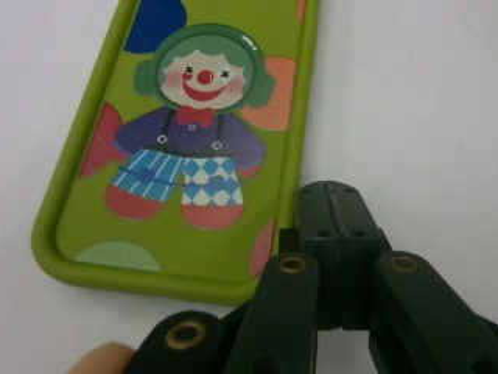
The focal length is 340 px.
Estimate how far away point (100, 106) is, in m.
0.12
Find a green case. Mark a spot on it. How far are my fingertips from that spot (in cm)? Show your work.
Where the fingertips would meet: pixel (329, 206), depth ~ 11.2 cm
Green case: pixel (167, 208), depth ~ 10.5 cm
Forward = object depth - fingertip depth = 10.5 - 11.2 = -0.7 cm
Right of the fingertips ~ -5.1 cm
Down from the fingertips ~ 0.0 cm
Straight-line distance = sqrt(forward**2 + right**2 + down**2) = sqrt((-0.7)**2 + (-5.1)**2 + 0.0**2) = 5.1 cm
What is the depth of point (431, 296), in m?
0.06
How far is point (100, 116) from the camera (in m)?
0.12
